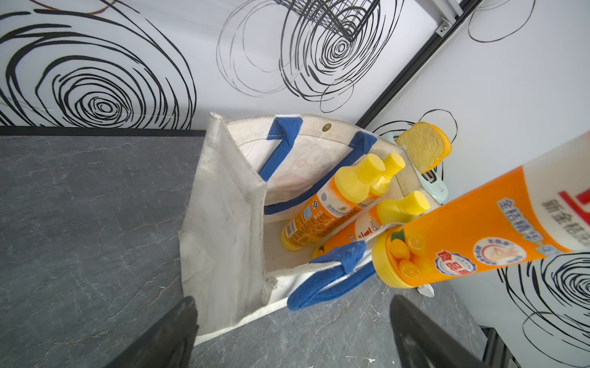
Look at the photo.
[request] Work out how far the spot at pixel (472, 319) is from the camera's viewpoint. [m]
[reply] 0.579 m
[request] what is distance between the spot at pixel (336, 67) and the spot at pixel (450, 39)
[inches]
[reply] 14.1 in
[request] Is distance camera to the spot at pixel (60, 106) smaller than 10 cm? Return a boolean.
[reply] false
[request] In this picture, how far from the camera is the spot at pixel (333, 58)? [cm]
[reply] 51.8 cm
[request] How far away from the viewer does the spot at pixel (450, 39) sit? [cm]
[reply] 59.4 cm
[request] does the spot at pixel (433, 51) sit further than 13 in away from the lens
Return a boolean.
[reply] true
